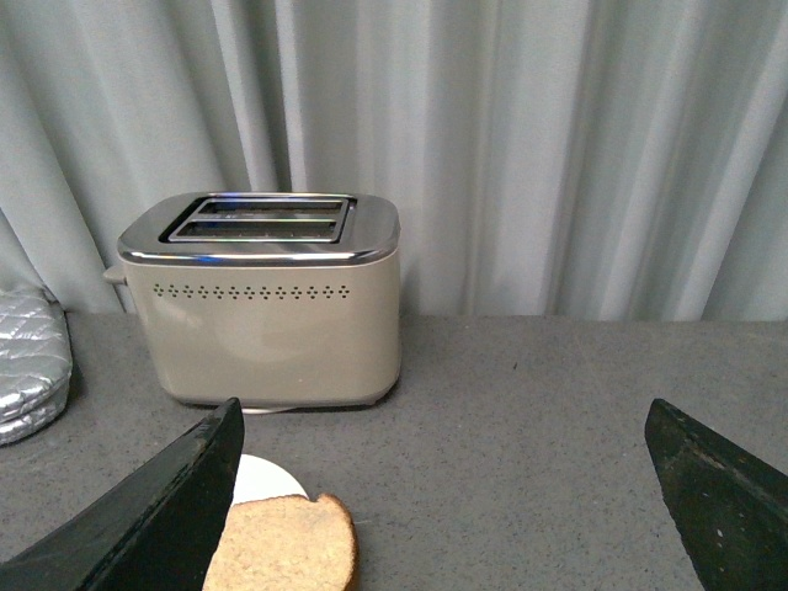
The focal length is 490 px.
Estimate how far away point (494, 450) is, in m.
0.46
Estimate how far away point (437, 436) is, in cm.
46.9
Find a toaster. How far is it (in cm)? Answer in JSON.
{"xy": [266, 292], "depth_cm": 41.5}
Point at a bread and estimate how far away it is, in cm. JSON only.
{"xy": [291, 542], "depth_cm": 34.6}
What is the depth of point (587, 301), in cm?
67.7
